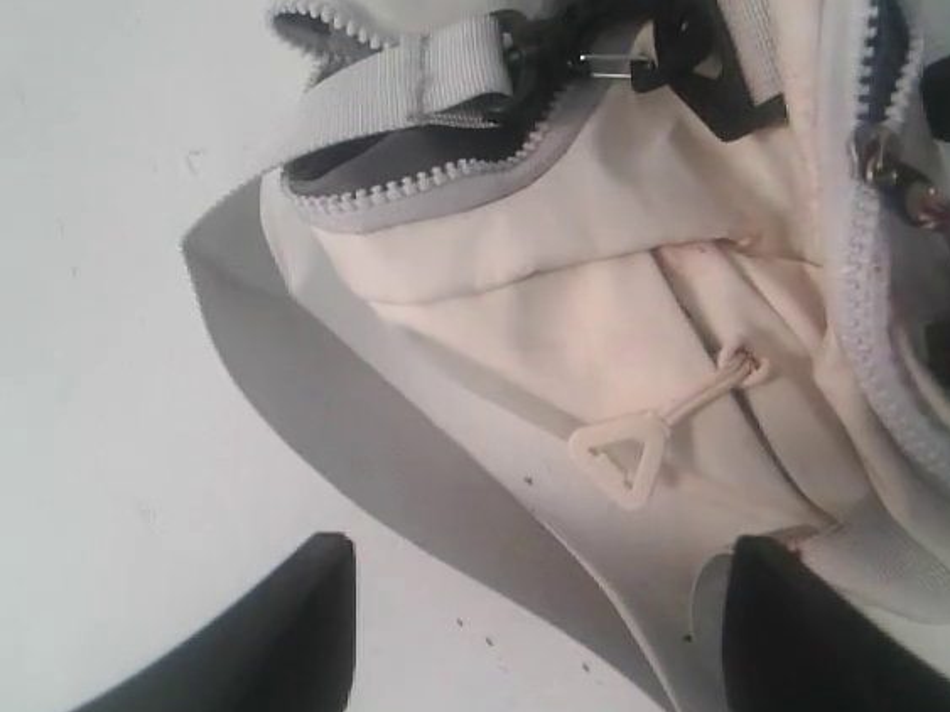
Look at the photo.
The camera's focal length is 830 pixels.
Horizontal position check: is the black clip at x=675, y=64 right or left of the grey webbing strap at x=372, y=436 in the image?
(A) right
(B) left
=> (A) right
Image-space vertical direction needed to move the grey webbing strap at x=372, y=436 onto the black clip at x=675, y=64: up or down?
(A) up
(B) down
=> (A) up
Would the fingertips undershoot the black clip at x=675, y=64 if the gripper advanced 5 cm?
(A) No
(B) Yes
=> (B) Yes
